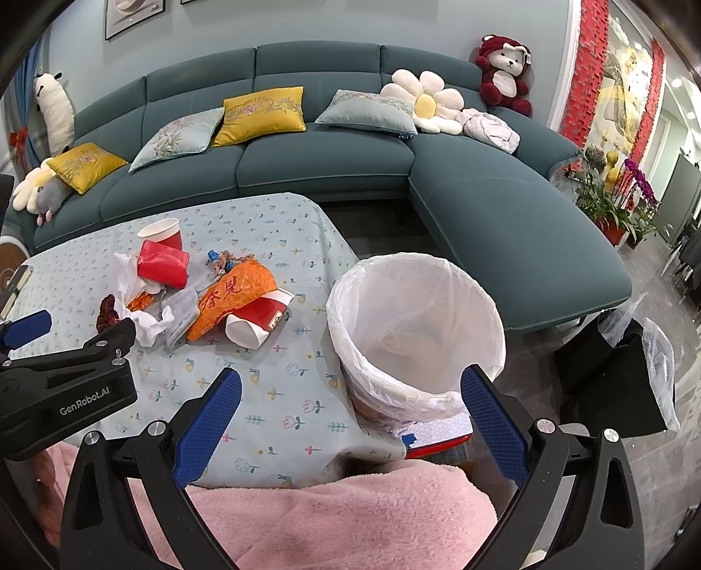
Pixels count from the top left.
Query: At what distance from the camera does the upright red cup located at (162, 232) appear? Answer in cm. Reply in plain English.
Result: It's 37.1 cm away.
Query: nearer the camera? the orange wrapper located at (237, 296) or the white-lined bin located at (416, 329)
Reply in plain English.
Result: the orange wrapper
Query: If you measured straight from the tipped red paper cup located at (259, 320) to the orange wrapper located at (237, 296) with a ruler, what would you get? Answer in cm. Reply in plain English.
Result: roughly 4.2 cm
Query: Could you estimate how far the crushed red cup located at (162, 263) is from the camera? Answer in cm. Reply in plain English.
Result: I'd say 35.3 cm.
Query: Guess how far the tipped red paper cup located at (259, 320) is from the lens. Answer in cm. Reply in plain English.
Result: 32.6 cm.
